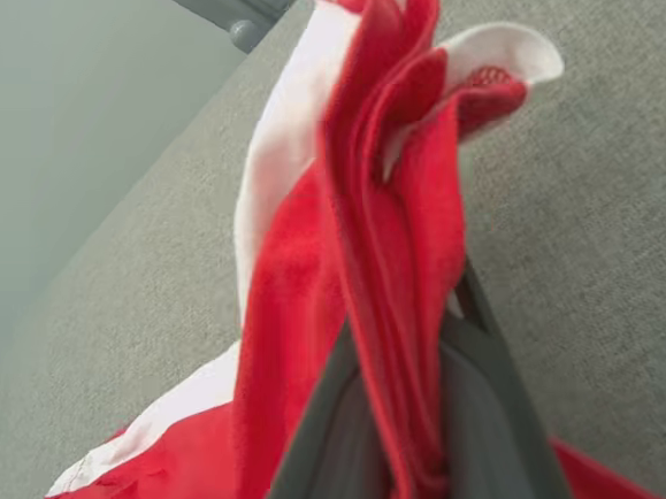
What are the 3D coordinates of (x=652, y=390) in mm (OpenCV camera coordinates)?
(70, 31, 119)

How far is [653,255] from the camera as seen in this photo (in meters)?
0.123

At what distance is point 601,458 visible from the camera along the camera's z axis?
0.126 metres

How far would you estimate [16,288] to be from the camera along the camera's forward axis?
100.9 centimetres

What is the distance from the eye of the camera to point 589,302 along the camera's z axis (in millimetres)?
132

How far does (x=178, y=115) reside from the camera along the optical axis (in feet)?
2.504

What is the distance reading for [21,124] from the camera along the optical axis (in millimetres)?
723

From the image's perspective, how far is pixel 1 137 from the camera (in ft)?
2.404

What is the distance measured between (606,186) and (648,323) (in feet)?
0.113

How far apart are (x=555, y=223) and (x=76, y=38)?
2.110ft

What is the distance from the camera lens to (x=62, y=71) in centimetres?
67.1

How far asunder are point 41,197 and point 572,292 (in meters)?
0.849

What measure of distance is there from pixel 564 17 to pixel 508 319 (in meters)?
0.086

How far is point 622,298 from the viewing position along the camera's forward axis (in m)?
0.126

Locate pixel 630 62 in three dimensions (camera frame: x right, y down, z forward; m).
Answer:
(0.077, -0.048, 0.134)

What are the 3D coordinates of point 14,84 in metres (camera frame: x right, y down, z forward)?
(-0.363, -0.190, 0.671)
